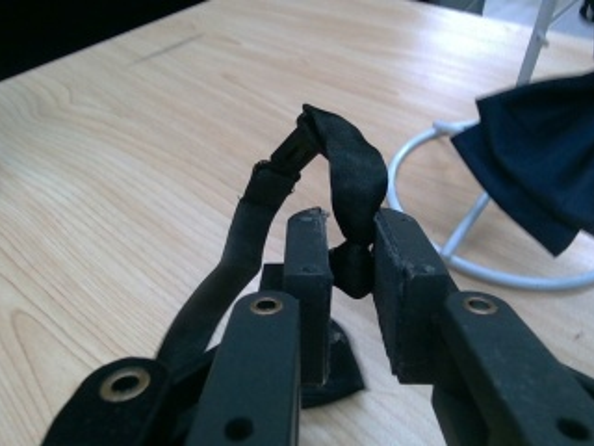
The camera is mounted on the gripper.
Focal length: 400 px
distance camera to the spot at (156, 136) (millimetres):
296
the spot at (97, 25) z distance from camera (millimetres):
822
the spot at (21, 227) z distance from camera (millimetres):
243
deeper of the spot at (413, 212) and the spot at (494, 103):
spot at (413, 212)
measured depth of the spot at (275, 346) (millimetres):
62
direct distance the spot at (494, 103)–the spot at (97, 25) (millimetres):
900
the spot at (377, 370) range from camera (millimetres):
165
